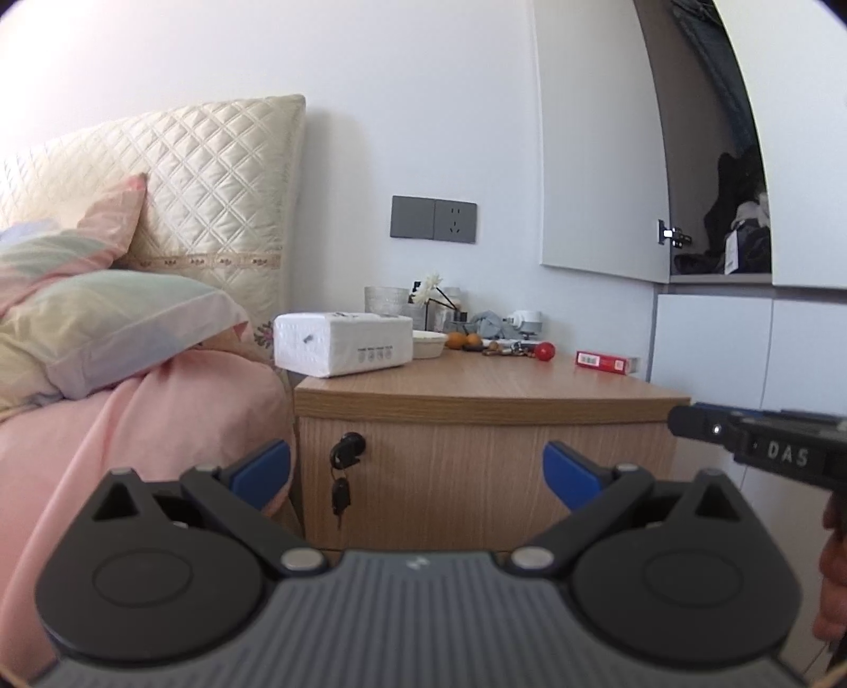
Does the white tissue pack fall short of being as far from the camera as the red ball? Yes.
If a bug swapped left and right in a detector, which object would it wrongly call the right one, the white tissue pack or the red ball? The white tissue pack.
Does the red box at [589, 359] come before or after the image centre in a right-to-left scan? Before.
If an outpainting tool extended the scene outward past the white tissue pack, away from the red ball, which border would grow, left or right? Left.
